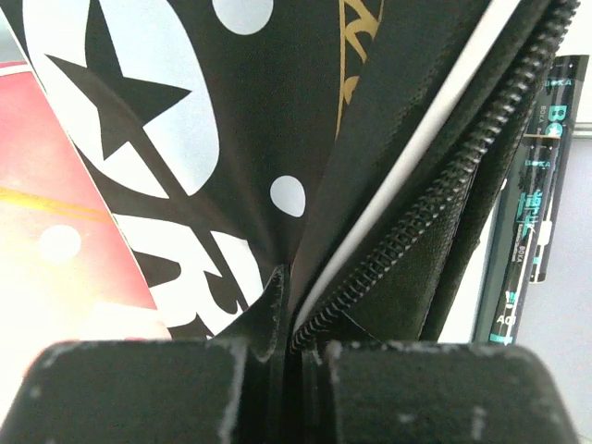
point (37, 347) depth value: 202 millimeters
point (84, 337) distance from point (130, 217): 80 millimeters
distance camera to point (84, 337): 219 millimeters
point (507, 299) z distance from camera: 617 millimeters
